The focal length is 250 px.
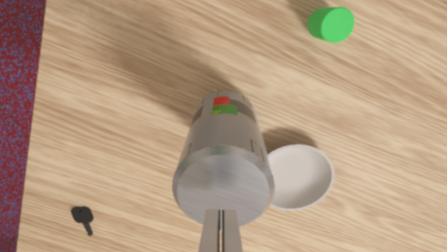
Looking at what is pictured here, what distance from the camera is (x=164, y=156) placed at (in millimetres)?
291

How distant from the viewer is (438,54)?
0.24 metres

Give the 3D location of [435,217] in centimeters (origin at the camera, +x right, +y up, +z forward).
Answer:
(26.7, -11.5, 32.2)

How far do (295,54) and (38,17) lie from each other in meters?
1.16

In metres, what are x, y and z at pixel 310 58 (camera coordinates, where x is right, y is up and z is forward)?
(0.083, 0.066, 0.243)

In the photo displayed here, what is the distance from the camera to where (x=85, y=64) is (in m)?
0.25

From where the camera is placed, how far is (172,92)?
25.9cm

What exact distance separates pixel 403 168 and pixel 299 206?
128mm

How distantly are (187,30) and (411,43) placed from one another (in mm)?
210

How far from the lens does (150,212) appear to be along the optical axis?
1.072 feet

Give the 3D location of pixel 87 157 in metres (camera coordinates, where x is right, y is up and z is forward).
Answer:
(-0.159, -0.037, 0.294)

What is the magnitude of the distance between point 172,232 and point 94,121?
0.18 meters

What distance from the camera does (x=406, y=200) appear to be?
12.28 inches

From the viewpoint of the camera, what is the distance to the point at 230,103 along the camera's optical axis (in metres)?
0.22

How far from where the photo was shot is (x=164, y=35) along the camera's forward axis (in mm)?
236

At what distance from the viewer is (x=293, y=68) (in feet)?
0.81

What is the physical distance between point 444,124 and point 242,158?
0.835 ft

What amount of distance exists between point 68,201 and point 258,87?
27.7cm
